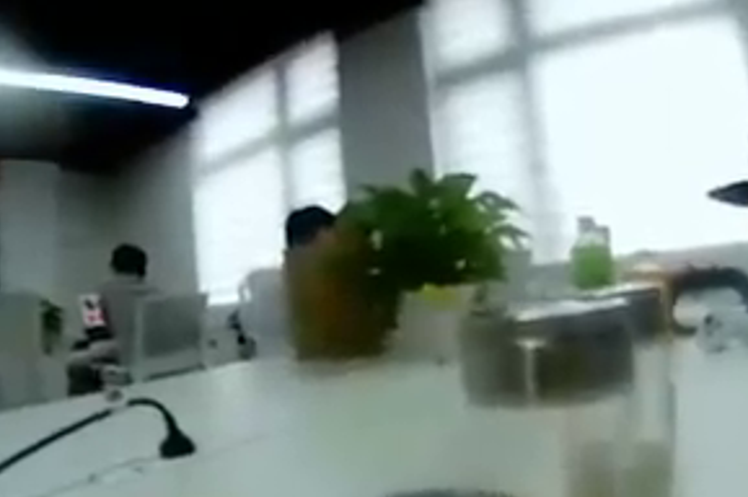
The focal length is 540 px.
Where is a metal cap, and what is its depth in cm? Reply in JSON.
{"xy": [560, 350], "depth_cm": 14.6}
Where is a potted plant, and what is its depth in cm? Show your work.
Location: (438, 234)
Edge pixels: (347, 208), (476, 290)
Apparent span = √((476 − 347)² + (290 − 208)²) = 153 px
True span ≈ 29.9 cm
Depth = focal length × true span / apparent span = 540 × 29.9 / 153 = 105.5 cm
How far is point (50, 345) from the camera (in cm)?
236.0
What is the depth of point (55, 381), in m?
2.300
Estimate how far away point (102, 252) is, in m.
4.644
